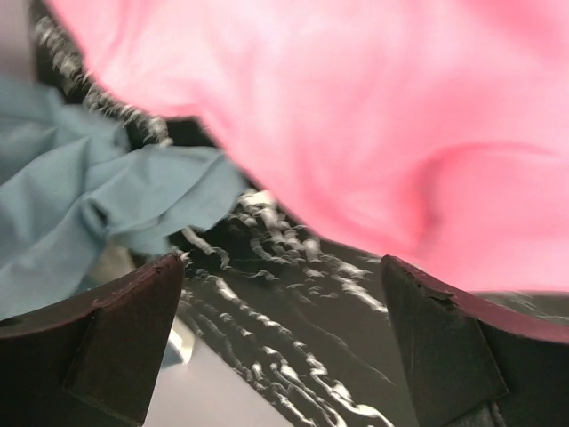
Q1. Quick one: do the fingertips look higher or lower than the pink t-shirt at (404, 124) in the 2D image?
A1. In the 2D image, the fingertips appear lower than the pink t-shirt at (404, 124).

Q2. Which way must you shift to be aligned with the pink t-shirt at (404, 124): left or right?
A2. Right for the pink t-shirt at (404, 124).

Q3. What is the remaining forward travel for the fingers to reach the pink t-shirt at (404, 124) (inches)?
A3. 4.0 in along the approach axis.

